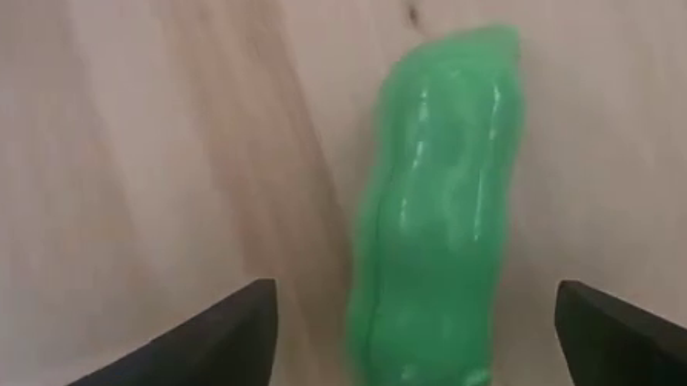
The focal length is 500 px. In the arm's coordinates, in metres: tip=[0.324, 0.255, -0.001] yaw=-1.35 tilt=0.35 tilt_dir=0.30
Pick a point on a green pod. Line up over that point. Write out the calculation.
Green pod: at (432, 237)
Spot straight below the gripper: (429, 300)
Gap right in the picture ≈ -0.001 m
Gap up in the picture ≈ 0.015 m
Picture right, in the arm's axes = (cos(yaw), sin(yaw)) = (cos(-1.35), sin(-1.35)) = (0.219, -0.976)
Picture up, in the arm's axes = (-sin(yaw), cos(yaw)) = (0.976, 0.219)
Move = gap right × picture right + gap up × picture up = -0.001 × (0.219, -0.976) + 0.015 × (0.976, 0.219) = (0.014, 0.004) m
Target = tip + move = (0.324, 0.255) + (0.014, 0.004) = (0.338, 0.259) m
Distance to move = √(0.014² + 0.004²) = 0.015 m
Lined up before moving (within 0.02 m)? 0.015 < 0.02, so yes
